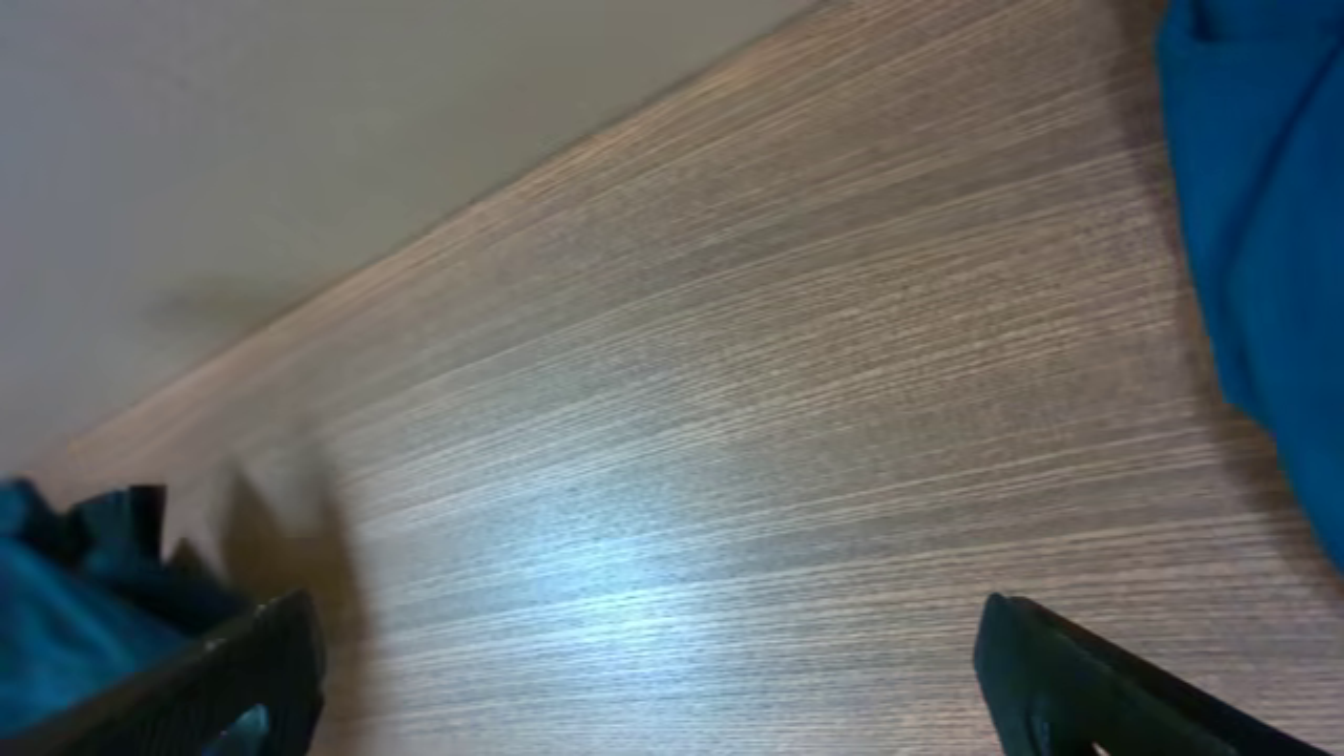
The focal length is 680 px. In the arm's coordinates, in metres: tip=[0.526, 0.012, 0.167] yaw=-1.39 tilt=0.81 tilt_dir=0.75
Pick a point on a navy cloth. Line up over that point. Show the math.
Navy cloth: pixel (1248, 51)
Where the gripper would land: (905, 570)
Offset right in the image: about 0.113 m
Offset up in the image: about 0.151 m
Image right, in the arm's axes = (cos(yaw), sin(yaw)) = (cos(-1.39), sin(-1.39)) = (0.180, -0.984)
Image up, in the arm's axes = (-sin(yaw), cos(yaw)) = (0.984, 0.180)
Move = offset right * image right + offset up * image up = 0.113 * (0.180, -0.984) + 0.151 * (0.984, 0.180) = (0.169, -0.084) m
Target = tip + move = (0.526, 0.012) + (0.169, -0.084) = (0.695, -0.072) m
Length of the move = sqrt(0.169^2 + (-0.084)^2) = 0.189 m
Lined up before moving (within 0.02 m)? 0.189 >= 0.02, so no
